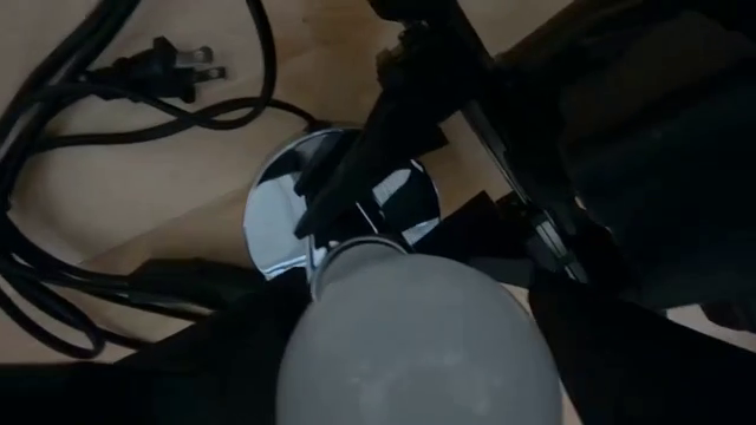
To bring the disc near (285,195) toward the bulb near (414,344), should the gripper drag it rightward in the image? yes
From the viewpoint of someone looking back toward the camera, is the disc near (285,195) left of the bulb near (414,344)? no
Cropping away the upper part of the picture bit by bit, which of the disc near (285,195) or the bulb near (414,344) is the last to remain? the bulb
